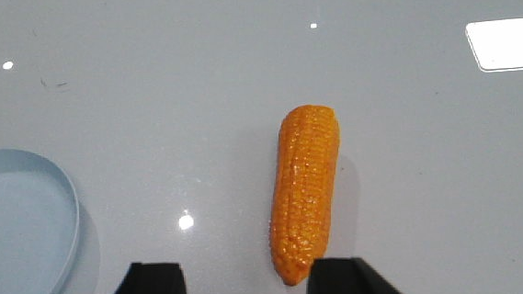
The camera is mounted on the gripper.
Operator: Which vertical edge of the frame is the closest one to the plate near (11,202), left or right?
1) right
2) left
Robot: 2)
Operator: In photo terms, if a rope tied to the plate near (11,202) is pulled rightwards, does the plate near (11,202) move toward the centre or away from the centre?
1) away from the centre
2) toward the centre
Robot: 2)
